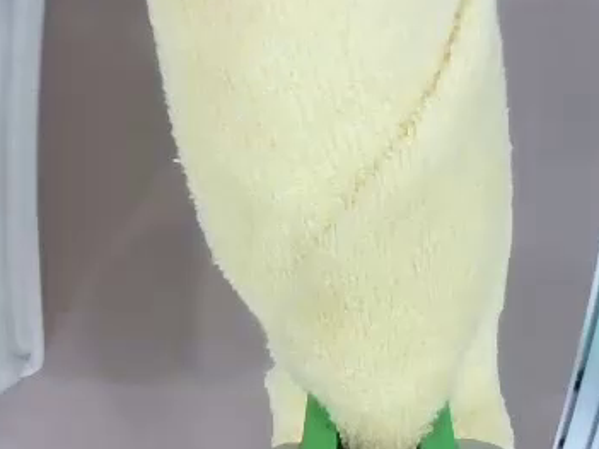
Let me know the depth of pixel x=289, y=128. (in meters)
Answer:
0.102 m
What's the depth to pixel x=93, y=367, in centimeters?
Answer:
35.4 cm
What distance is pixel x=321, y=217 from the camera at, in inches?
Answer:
4.2 in
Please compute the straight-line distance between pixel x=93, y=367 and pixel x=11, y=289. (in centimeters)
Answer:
7.2 cm
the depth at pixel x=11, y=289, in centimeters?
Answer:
31.6 cm
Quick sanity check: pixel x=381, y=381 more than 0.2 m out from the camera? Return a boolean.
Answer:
false
